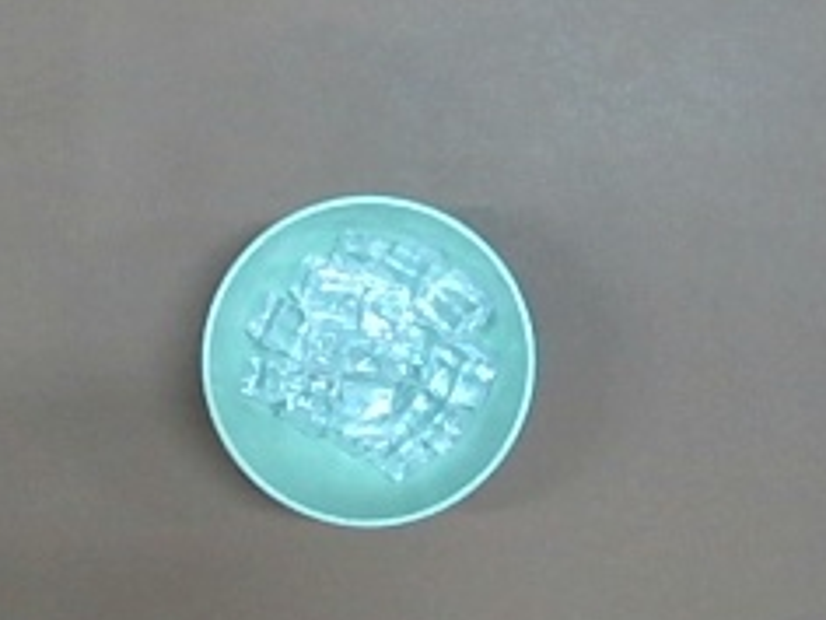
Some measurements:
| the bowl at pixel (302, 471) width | 0.14 meters |
